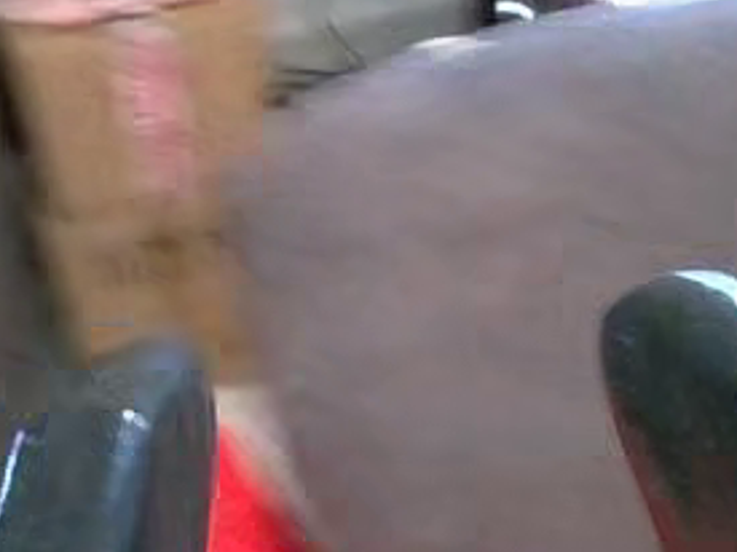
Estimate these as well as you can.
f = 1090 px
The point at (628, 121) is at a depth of 0.38 m.
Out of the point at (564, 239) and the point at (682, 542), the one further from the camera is the point at (564, 239).
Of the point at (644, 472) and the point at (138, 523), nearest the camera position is the point at (138, 523).
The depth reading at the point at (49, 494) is 0.06 m.
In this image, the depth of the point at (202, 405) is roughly 0.09 m.
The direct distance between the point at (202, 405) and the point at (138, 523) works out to 0.03 m.
